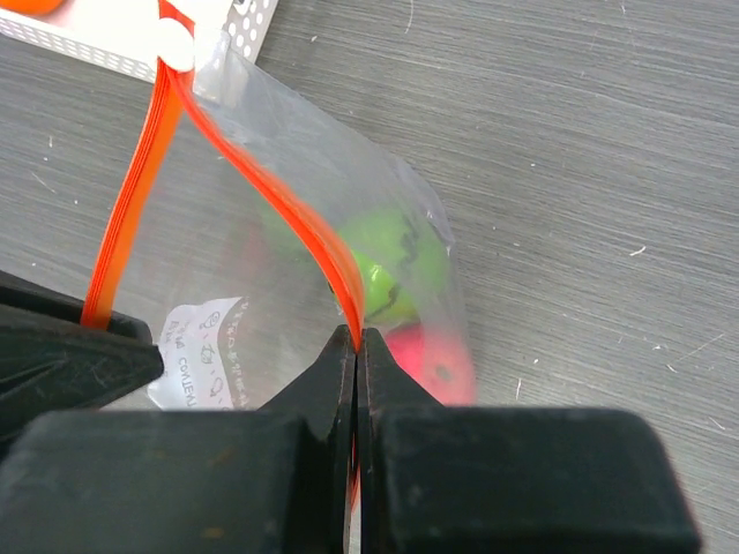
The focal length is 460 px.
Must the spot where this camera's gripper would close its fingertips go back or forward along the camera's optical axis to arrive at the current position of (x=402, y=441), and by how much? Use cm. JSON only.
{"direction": "back", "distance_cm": 11.5}

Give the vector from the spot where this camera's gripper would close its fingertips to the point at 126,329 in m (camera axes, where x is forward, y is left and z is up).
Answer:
(0.028, 0.091, -0.001)

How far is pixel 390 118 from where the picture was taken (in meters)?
0.376

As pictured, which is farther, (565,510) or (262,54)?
(262,54)

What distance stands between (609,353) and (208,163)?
365mm

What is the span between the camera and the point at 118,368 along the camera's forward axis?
16.3cm

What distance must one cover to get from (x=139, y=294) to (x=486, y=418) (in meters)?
0.436

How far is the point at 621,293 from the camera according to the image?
339mm

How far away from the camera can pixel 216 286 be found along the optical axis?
39.6 centimetres

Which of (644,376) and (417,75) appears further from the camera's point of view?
(417,75)

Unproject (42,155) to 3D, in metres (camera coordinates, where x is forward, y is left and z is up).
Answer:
(0.434, 0.311, 0.123)

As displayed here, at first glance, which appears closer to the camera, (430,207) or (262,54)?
(430,207)

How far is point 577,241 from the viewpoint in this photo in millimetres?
346

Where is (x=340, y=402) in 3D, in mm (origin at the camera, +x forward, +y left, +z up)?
(85, 4, -23)

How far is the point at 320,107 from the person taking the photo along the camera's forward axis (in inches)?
15.25

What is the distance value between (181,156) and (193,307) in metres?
0.136

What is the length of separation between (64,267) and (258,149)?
0.220m

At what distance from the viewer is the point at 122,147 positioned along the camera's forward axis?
0.419m

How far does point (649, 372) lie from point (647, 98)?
0.207 meters

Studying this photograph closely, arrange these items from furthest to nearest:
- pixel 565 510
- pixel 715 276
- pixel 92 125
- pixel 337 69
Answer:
pixel 92 125
pixel 337 69
pixel 715 276
pixel 565 510

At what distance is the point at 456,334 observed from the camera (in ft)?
1.158

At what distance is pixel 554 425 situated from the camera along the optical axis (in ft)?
0.111

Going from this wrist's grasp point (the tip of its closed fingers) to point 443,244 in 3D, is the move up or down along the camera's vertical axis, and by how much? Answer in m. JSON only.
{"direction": "up", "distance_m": 0.048}

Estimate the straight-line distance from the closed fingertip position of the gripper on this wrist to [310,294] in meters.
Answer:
0.235

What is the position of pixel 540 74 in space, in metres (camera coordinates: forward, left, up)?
(0.357, -0.141, 0.165)

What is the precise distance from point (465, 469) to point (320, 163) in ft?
1.227

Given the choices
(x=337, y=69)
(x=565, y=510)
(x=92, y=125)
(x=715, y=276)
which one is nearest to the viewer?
(x=565, y=510)
